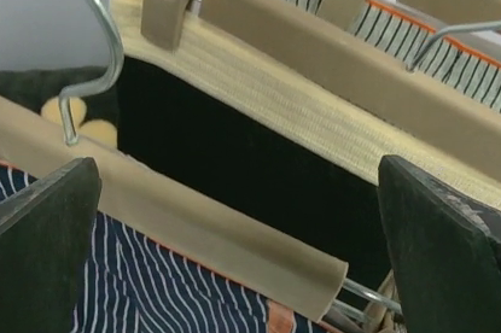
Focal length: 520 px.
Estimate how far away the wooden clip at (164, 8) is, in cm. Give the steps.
Actual span ≈ 1.7 cm
Opposite edges: (144, 5), (185, 12)
Span in pixels = √((185 - 144)² + (12 - 5)²) = 42 px
Depth = focal length · actual span / span in pixels = 520 · 1.7 / 42 = 21.0 cm
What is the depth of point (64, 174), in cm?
12.3
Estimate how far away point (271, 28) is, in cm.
22.5
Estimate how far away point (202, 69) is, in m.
0.242
